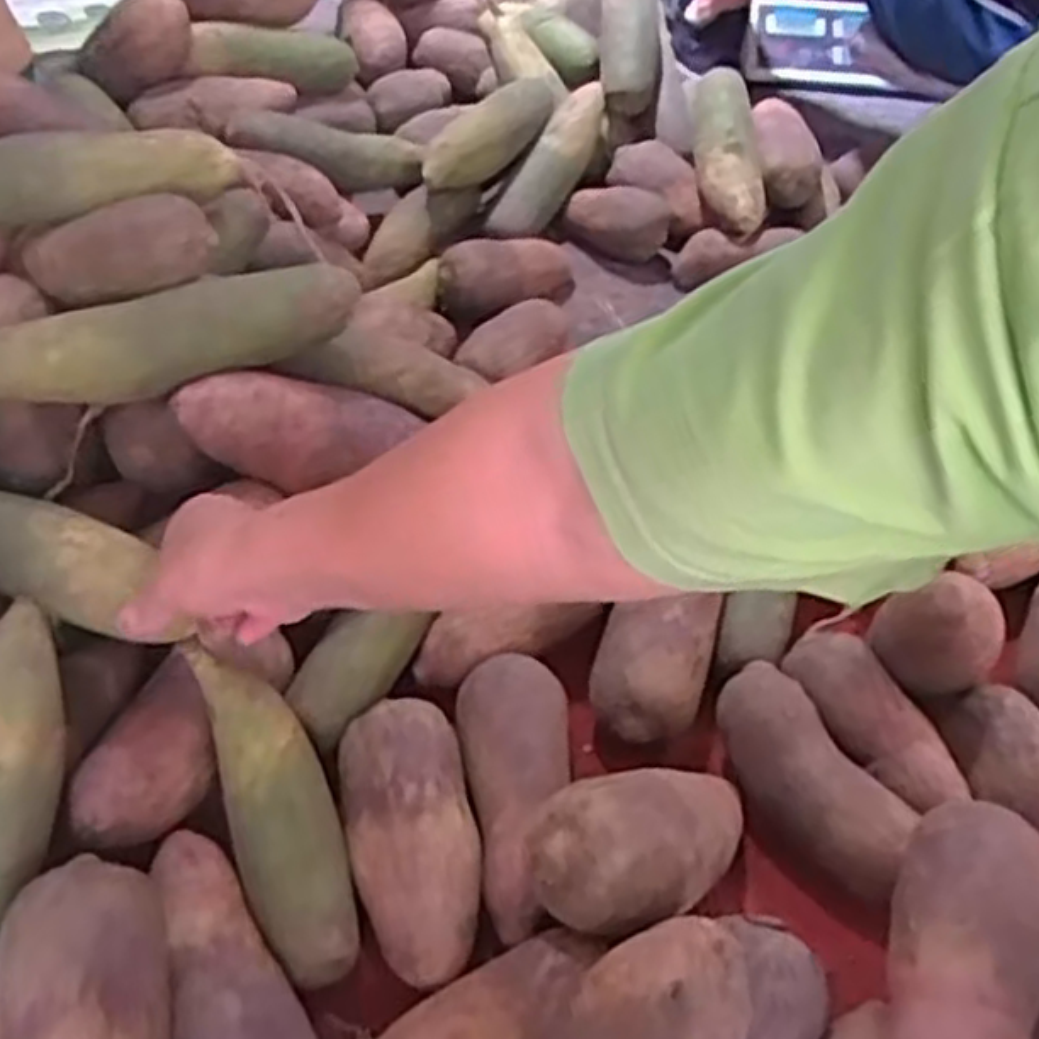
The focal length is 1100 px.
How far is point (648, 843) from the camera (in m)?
0.556
